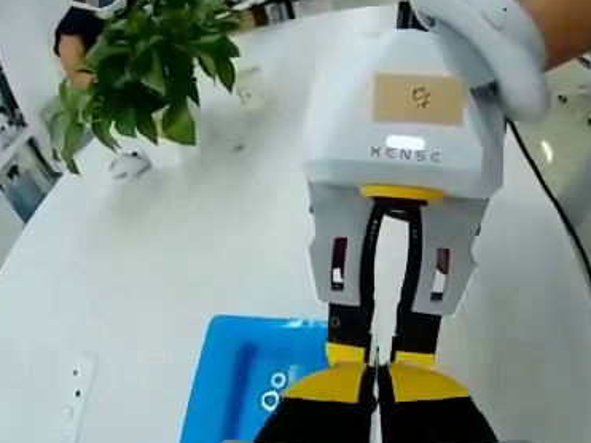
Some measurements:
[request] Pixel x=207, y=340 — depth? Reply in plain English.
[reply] About 0.282 meters.
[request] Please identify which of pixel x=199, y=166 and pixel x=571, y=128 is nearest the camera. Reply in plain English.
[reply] That would be pixel x=199, y=166.
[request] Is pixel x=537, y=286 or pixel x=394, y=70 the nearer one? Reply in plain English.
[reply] Pixel x=394, y=70, it seems.
